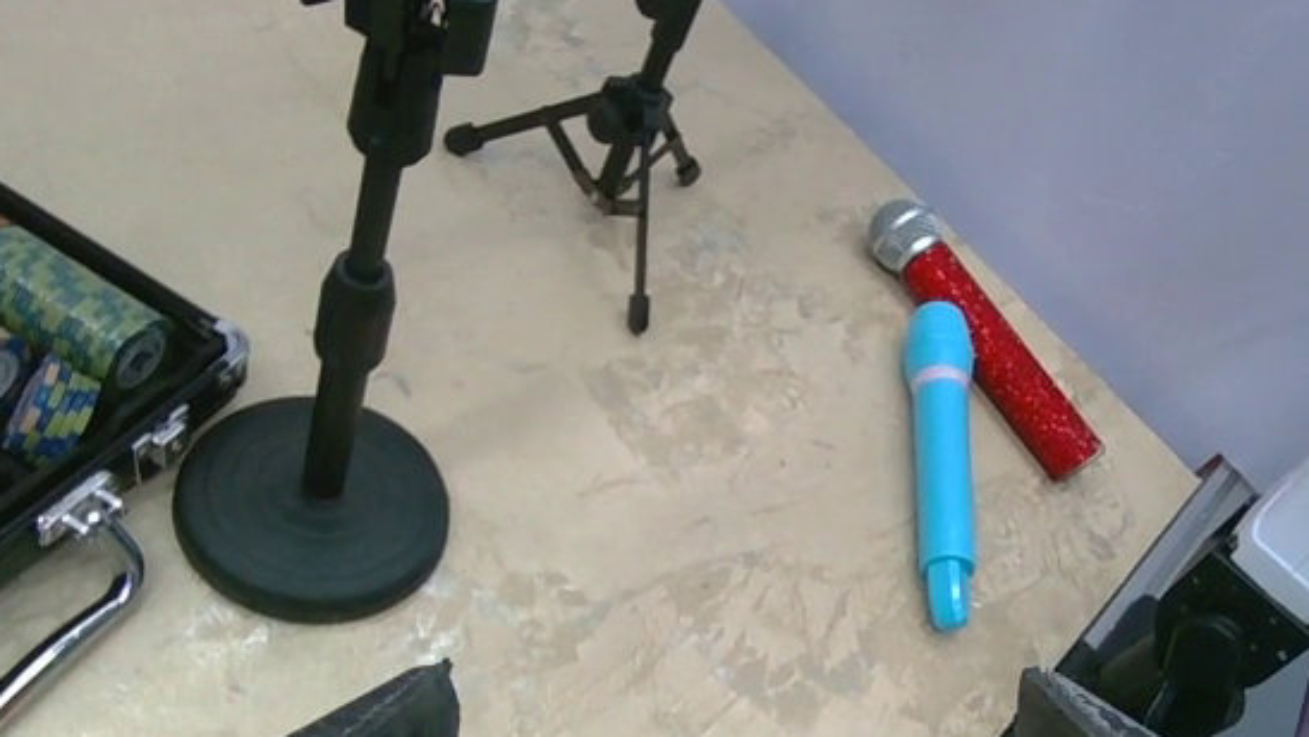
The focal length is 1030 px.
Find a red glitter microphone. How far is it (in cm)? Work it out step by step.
Position in the image: (905, 235)
Edge pixels: (881, 208), (1084, 462)
Size in pixels = √((1084 - 881)² + (462 - 208)²) = 325 px
Actual size ≈ 22.8 cm
Depth = focal length × actual size / size in pixels = 1030 × 22.8 / 325 = 72.3 cm
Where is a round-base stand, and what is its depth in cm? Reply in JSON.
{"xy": [307, 558], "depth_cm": 41.9}
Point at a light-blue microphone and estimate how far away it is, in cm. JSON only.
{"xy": [941, 343], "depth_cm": 66.3}
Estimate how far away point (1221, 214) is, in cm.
72.2
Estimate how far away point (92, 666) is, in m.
0.376
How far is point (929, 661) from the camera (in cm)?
56.3
